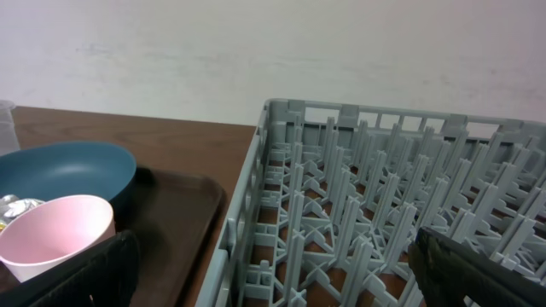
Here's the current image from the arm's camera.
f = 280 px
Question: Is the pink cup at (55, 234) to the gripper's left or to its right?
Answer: Left!

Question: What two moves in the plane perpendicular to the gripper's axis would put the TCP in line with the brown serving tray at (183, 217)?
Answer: Go 113mm to the left and 153mm down.

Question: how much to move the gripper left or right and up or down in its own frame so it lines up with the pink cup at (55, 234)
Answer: The gripper should go 187mm to the left and 93mm down.

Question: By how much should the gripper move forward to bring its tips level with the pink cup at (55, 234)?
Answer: Still 113mm.

